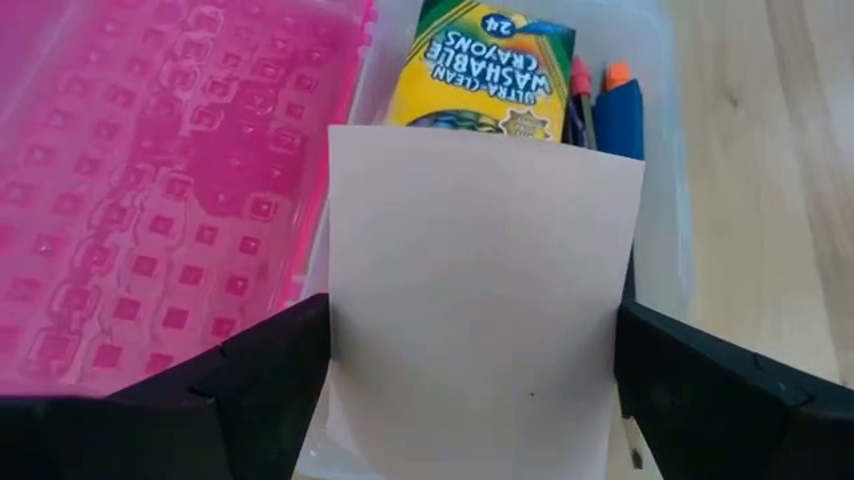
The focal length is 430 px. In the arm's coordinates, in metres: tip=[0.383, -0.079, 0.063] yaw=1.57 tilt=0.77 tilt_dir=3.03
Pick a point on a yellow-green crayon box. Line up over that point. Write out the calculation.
Yellow-green crayon box: at (497, 70)
Where the gripper would land: (470, 319)
Offset right in the image ≈ 0.020 m
Offset up in the image ≈ 0.114 m
Image right, in the arm's axes = (cos(yaw), sin(yaw)) = (cos(1.57), sin(1.57)) = (0.001, 1.000)
Image up, in the arm's axes = (-sin(yaw), cos(yaw)) = (-1.000, 0.001)
Move = offset right × image right + offset up × image up = 0.020 × (0.001, 1.000) + 0.114 × (-1.000, 0.001) = (-0.114, 0.020) m
Target = tip + move = (0.383, -0.079) + (-0.114, 0.020) = (0.269, -0.059) m
Length of the move = √((-0.114)² + 0.020²) = 0.116 m
Already lined up (within 0.02 m)? 0.116 ≥ 0.02, so no
